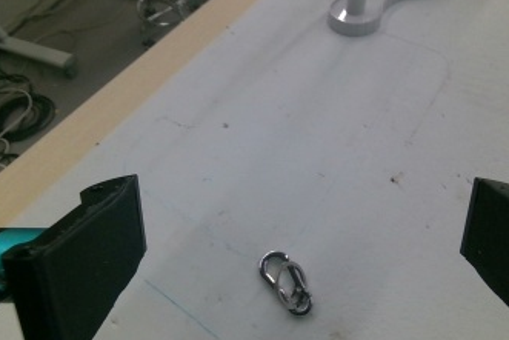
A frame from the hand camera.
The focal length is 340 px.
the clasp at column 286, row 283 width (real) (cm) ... 2.4
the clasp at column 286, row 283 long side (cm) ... 4.9
